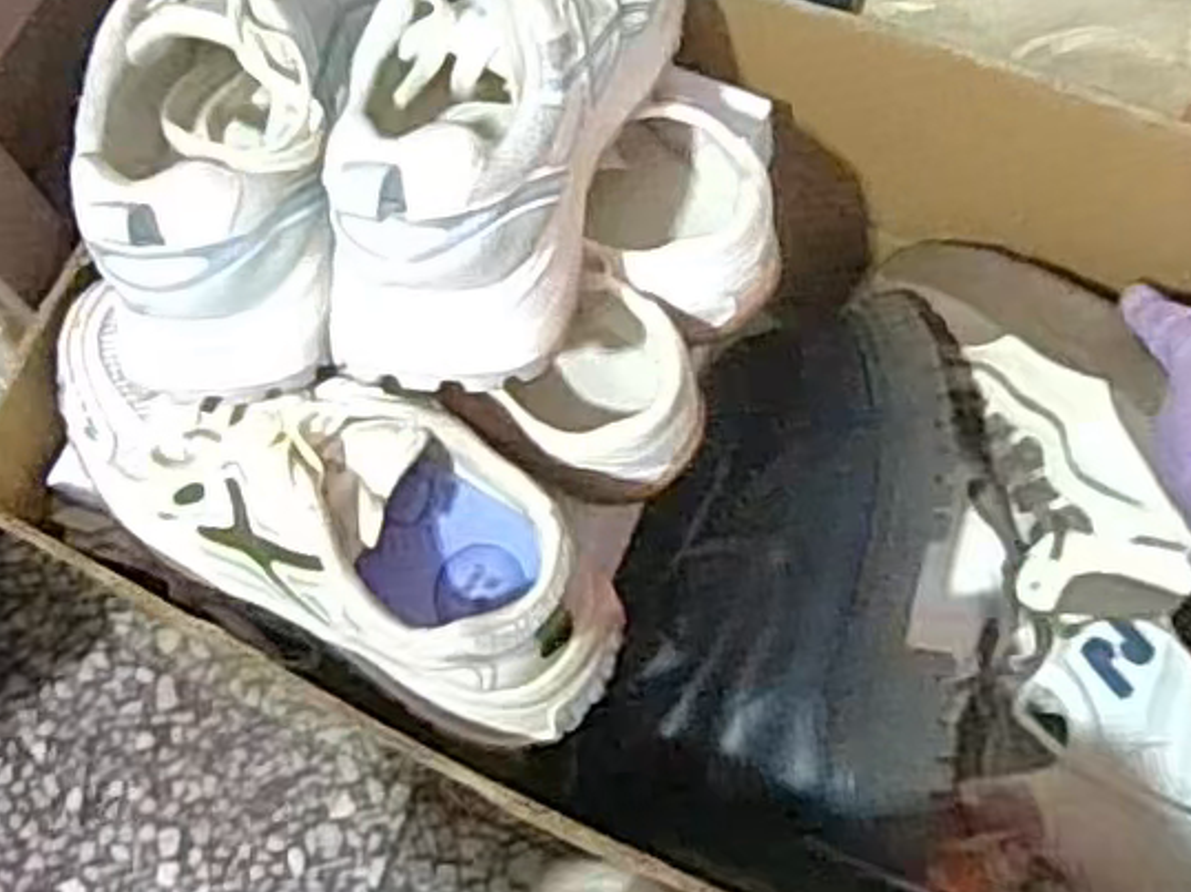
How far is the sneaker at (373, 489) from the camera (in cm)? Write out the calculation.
Edge pixels: (57, 339), (614, 673)
Real size parallel to the image plane ≈ 24.6 cm
Size in the image = √((614 - 57)² + (673 - 339)²) = 649 px
Focal length ≈ 1310 px
Depth = focal length · real size / size in the image = 1310 · 24.6 / 649 = 49.7 cm
